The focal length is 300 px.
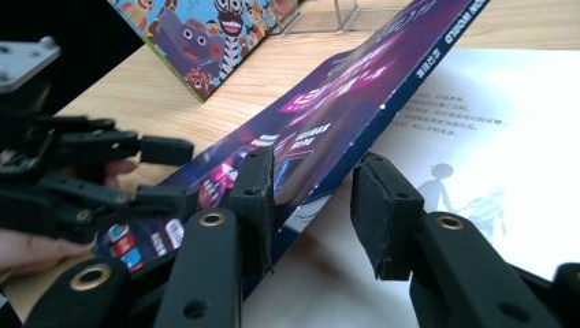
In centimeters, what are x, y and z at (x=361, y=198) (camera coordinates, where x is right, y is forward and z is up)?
(2.2, 9.2, -1.1)

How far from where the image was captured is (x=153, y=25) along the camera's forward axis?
28.1cm

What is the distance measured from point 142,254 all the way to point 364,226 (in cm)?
15.4

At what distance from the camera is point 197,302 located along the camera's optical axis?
4.8 cm

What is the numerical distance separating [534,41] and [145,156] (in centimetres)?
31.3

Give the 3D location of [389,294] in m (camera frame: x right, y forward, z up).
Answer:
(0.037, 0.110, -0.049)

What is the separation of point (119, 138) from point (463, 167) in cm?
21.9

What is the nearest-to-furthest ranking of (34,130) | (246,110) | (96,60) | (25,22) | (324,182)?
(324,182) < (34,130) < (246,110) < (25,22) < (96,60)

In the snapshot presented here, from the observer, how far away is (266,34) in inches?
15.13

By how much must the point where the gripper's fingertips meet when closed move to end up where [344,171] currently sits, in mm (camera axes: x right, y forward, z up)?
(8, -22, 4)

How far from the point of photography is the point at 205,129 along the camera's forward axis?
0.290 metres

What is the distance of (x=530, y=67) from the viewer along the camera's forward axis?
0.157m

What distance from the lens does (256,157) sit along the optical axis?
0.097 meters

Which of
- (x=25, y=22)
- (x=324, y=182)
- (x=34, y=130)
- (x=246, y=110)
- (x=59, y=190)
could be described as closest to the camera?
(x=324, y=182)

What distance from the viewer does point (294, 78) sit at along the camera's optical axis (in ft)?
0.981

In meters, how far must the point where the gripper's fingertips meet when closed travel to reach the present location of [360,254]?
0.039

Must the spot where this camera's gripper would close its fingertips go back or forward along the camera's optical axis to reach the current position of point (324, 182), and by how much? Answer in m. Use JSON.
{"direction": "back", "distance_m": 0.024}

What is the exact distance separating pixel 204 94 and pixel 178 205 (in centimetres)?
16.7

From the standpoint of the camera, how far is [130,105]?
381mm

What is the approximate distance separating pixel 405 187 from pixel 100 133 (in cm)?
21.9

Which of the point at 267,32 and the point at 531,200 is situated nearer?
the point at 531,200

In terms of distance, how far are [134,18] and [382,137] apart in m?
0.251

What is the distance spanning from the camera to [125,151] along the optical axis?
0.223 meters

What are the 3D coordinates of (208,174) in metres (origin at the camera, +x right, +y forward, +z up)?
(-0.060, 0.222, -0.008)

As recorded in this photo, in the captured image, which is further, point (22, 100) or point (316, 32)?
point (316, 32)

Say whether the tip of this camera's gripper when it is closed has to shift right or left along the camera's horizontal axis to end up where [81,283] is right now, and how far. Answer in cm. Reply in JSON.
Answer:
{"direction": "left", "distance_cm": 4.6}

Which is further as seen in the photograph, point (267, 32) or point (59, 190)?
point (267, 32)
